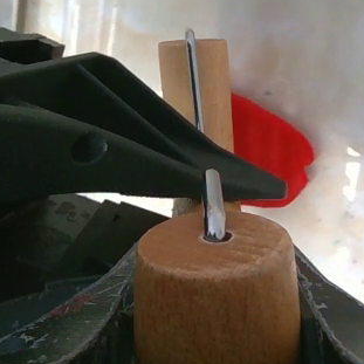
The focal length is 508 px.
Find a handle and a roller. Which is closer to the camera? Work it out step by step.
Handle: pixel (216, 335), depth ~ 8.0 cm
Roller: pixel (179, 84), depth ~ 19.0 cm
Compare the depths: 8.0 < 19.0
Answer: handle
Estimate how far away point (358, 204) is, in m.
0.25
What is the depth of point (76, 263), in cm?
14.4
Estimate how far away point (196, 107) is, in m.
0.19
